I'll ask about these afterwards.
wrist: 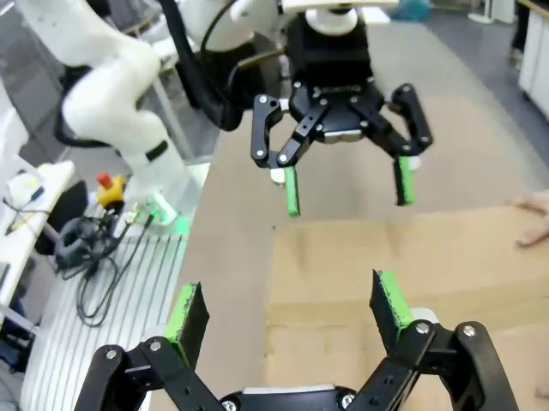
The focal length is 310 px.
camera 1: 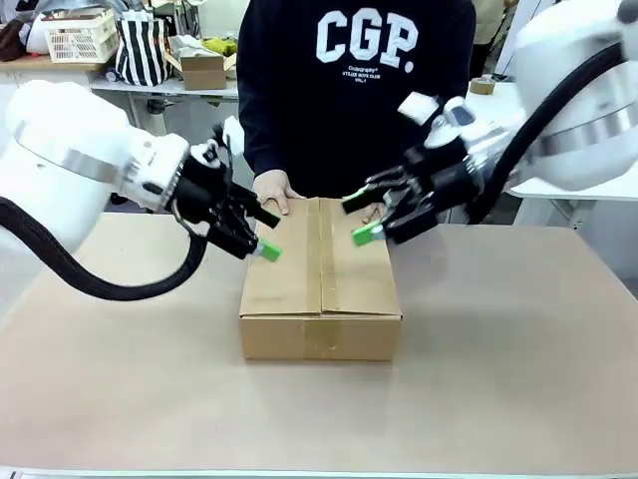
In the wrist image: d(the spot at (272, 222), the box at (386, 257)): 0.225 m
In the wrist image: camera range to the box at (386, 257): 0.296 m
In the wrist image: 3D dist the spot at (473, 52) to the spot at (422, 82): 1.003 m
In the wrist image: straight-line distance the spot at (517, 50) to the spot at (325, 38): 2.999 m
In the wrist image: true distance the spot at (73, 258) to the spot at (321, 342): 0.675 m
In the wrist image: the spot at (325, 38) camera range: 0.225 m
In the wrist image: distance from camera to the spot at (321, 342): 0.252 m
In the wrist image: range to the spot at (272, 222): 0.486 m
